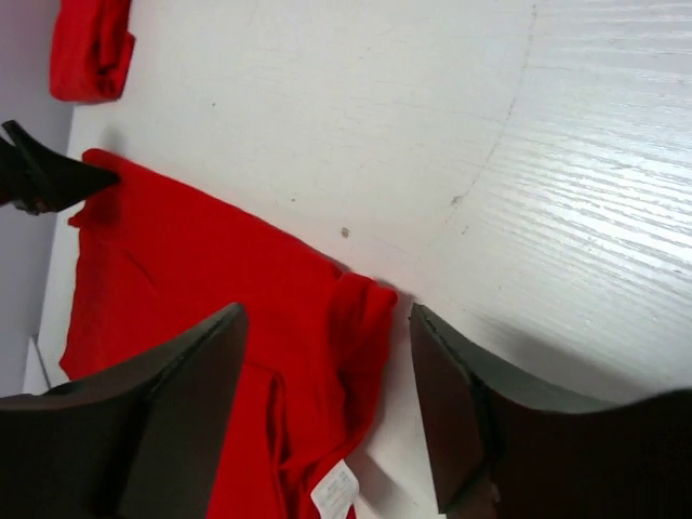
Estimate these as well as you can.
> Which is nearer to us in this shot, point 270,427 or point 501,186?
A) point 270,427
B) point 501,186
B
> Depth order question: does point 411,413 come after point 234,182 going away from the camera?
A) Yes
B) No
B
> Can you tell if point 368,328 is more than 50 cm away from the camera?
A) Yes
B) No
B
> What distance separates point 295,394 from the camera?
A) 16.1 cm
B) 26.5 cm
B
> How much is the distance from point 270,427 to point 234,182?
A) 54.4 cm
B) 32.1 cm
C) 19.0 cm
C
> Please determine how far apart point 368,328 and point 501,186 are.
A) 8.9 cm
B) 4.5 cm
A
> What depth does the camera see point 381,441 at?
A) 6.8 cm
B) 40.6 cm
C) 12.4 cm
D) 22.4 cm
D
